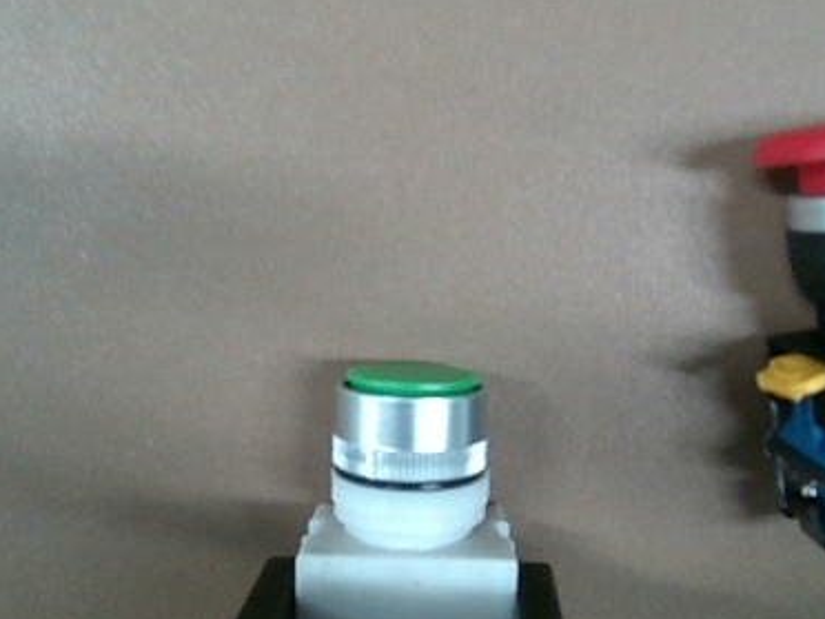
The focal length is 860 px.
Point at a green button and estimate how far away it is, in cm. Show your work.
Position in the image: (378, 378)
Opposite edges: (347, 379), (480, 379)
Apparent span = 480 − 347 = 133 px
Actual span ≈ 2.2 cm
Distance from the camera = focal length × actual span ÷ apparent span = 860 × 2.2 ÷ 133 = 14.2 cm
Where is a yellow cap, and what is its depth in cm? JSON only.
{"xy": [797, 378], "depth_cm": 14.4}
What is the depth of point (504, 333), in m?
0.166
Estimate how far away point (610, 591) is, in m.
0.172
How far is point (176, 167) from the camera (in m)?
0.159
